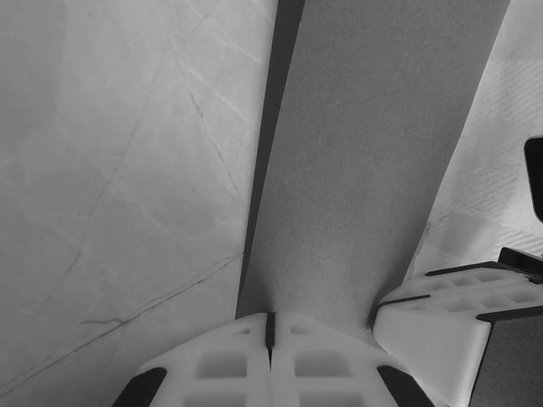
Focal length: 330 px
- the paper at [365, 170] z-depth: 9 centimeters
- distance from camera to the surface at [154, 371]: 6 centimeters
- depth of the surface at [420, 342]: 12 centimeters
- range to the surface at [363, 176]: 9 centimeters
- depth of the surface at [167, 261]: 6 centimeters
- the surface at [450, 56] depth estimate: 10 centimeters
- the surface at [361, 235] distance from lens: 10 centimeters
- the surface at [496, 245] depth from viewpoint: 23 centimeters
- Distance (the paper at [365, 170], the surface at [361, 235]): 2 centimeters
